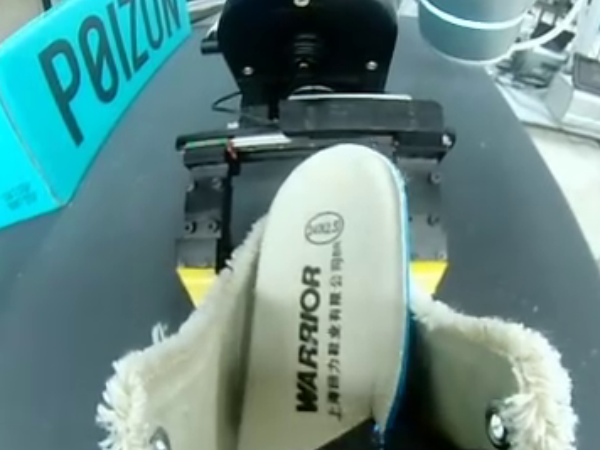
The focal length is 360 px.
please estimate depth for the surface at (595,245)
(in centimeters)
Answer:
The camera's distance to the surface at (595,245) comes out to 103.1 cm.
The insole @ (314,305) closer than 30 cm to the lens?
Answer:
yes
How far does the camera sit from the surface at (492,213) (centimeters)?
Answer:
Along the camera's viewing axis, the surface at (492,213) is 22.1 cm out.
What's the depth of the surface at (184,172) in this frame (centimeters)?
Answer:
The distance from the camera to the surface at (184,172) is 26.5 cm.
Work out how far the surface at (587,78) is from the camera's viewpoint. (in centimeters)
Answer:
Relative to the camera, the surface at (587,78) sits at a depth of 124.4 cm.
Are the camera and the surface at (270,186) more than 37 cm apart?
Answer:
no
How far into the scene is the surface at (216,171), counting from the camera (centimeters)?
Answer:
The surface at (216,171) is at a depth of 17.3 cm.
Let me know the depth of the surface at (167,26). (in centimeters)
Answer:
Seen from the camera, the surface at (167,26) lies at a depth of 43.7 cm.
